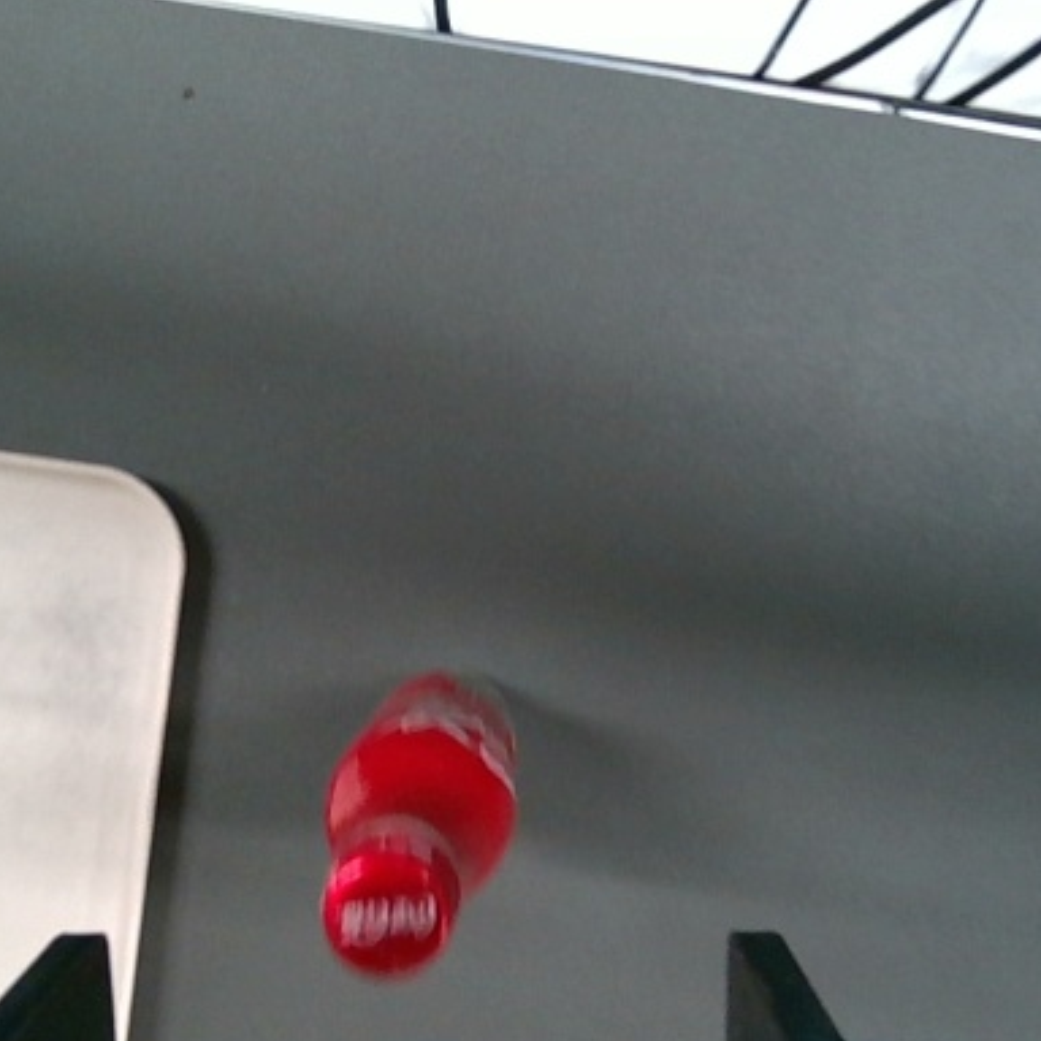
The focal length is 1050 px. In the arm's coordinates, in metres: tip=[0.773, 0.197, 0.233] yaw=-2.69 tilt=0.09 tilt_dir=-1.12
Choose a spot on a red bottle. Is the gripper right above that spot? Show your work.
Red bottle: at (421, 790)
Going straight down, the gripper lands at: (430, 829)
Offset right in the image: about -0.003 m
Offset up in the image: about 0.003 m
Image right, in the arm's axes = (cos(yaw), sin(yaw)) = (cos(-2.69), sin(-2.69)) = (-0.900, -0.436)
Image up, in the arm's axes = (-sin(yaw), cos(yaw)) = (0.436, -0.900)
Move = offset right * image right + offset up * image up = -0.003 * (-0.900, -0.436) + 0.003 * (0.436, -0.900) = (0.004, -0.001) m
Goal = tip + move = (0.773, 0.197) + (0.004, -0.001) = (0.777, 0.196) m
Length of the move = sqrt(0.004^2 + (-0.001)^2) = 0.004 m
Lined up (within 0.02 m)? 0.004 < 0.02, so yes
